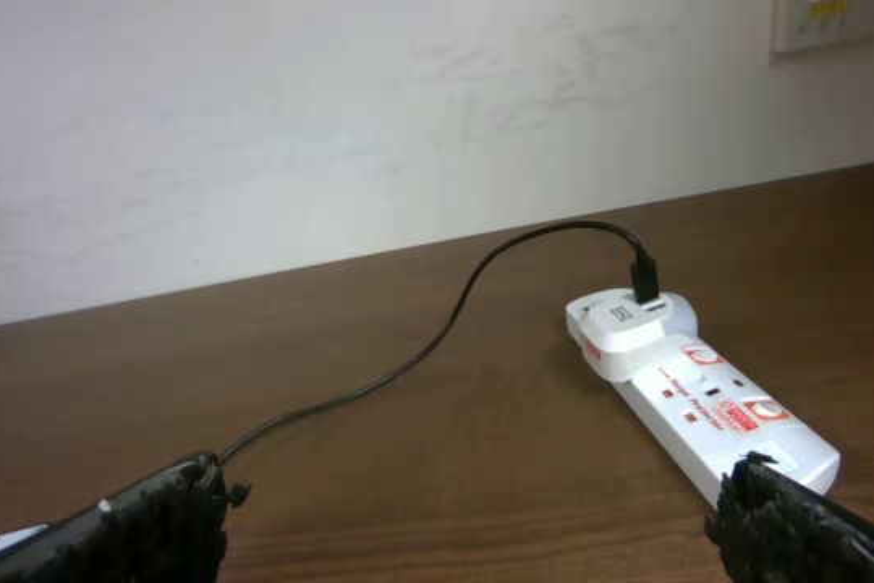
[request] What is the remaining forward travel for the fingers to reach the socket located at <703, 397>?
[reply] roughly 17.7 centimetres
[request] Are you pointing at the charger located at <633, 316> closely enough that the miss is under 5 centimetres? (Y/N)
[reply] N
[request] Could you tell me how far to the left or right the socket located at <703, 397> is from the fingers?
[reply] 12.7 centimetres to the right
[request] How far away along the pointing direction is the charger located at <633, 316> from the gripper fingertips?
[reply] roughly 22.2 centimetres
